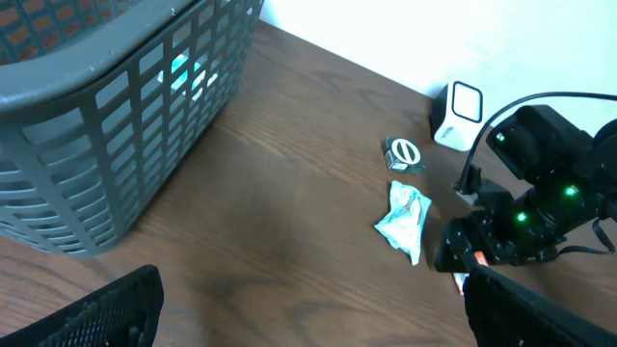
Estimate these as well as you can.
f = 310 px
- Please estimate how far the spot at (374, 102) lies from the spot at (110, 235). I need it in centimeters. Digits only.
= 52.2
- Please tell me the depth of the spot at (374, 102) as seen from the camera. I need it in centimeters. Digits only.
= 65.0
- Taking 10 centimeters as the threshold, is the spot at (589, 176) beyond it from the camera? (yes/no)
= yes
- How much distance separates the camera from the spot at (110, 235), in centimeters? Digits only.
= 29.7
- Depth-wise, the spot at (222, 332) or the spot at (116, 198): which comes first?
= spot at (116, 198)
